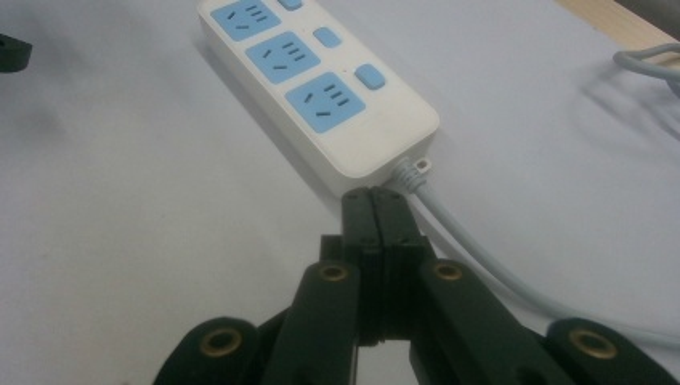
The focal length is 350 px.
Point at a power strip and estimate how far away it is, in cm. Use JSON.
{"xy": [355, 119], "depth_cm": 19.0}
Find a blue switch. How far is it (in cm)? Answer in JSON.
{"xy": [366, 72], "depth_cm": 20.3}
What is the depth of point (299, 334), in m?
0.06
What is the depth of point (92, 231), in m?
0.18
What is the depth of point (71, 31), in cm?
24.1
